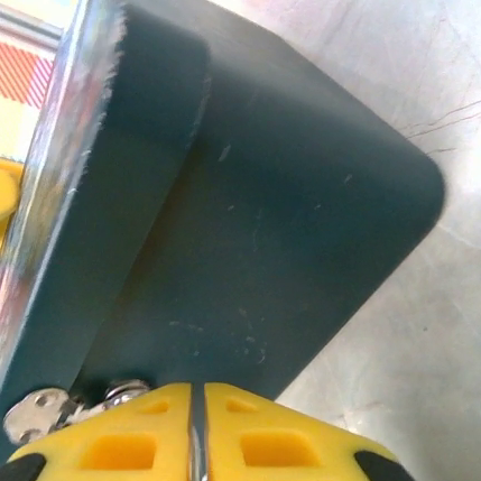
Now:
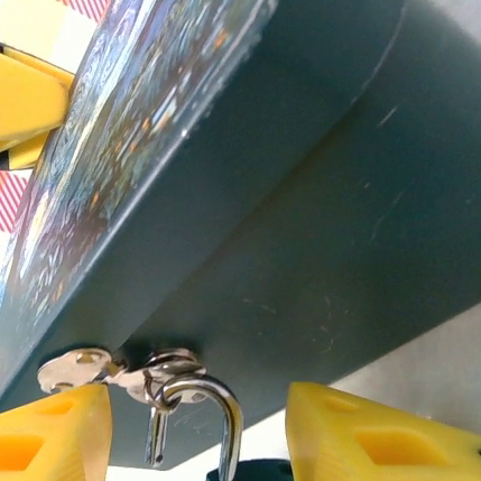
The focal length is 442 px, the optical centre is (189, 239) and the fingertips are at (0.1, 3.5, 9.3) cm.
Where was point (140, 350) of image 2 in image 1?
[97, 387]
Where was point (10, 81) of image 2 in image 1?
out of view
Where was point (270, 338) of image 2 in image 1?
[207, 355]
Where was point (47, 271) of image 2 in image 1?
[4, 331]
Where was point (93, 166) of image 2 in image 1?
[31, 233]
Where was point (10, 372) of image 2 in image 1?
out of view
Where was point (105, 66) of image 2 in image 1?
[40, 151]
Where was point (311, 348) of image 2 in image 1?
[247, 360]
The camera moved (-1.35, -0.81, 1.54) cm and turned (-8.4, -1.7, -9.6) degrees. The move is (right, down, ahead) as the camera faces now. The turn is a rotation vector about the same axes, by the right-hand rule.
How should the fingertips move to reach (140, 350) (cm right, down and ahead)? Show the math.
Same point in image 1: (97, 387)
Lens distortion: small
Corrected for the turn = (97, 387) rotated by (8.4, 1.7, 9.6) degrees = (96, 302)
Disparity in y = 302 − 350 = -48 px
Pixels from centre = 302 − 239 = 63 px
Depth = (focal length × move down − pixels from centre × move ahead) ÷ disparity = (442 × (-0.81) − 63 × 1.54) ÷ (-48) = (-358.02 − 97.02) ÷ (-48) = -455.04 ÷ (-48) = 9.5 cm
Right of the camera = (x − centre x) × depth ÷ focal length = (140 − 189) × 9.5 ÷ 442 = -1.1 cm
Down from the camera = (y − centre y) × depth ÷ focal length = (350 − 239) × 9.5 ÷ 442 = 2.4 cm
Offset = (right, down, depth) − fingertips = (-1.1, 2.4, 9.5) − (0.1, 3.5, 9.3) = (-1.2, -1.1, 0.2) cm
Would closing now pinch that exact spot? maybe
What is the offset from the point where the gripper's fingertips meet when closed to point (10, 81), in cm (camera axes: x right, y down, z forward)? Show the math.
Same point in image 1: out of view, so can't triangulate
Depth ≈ 15.3 cm
Right of the camera = (x − centre x) × depth ÷ focal length = (10 − 189) × 15.3 ÷ 442 = -6.2 cm
Down from the camera = (y − centre y) × depth ÷ focal length = (81 − 239) × 15.3 ÷ 442 = -5.5 cm
Offset = (right, down, depth) − fingertips = (-6.2, -5.5, 15.3) − (0.1, 3.5, 9.3) = (-6.3, -9.0, 6.0) cm
Would closing now pinch that exact spot? no
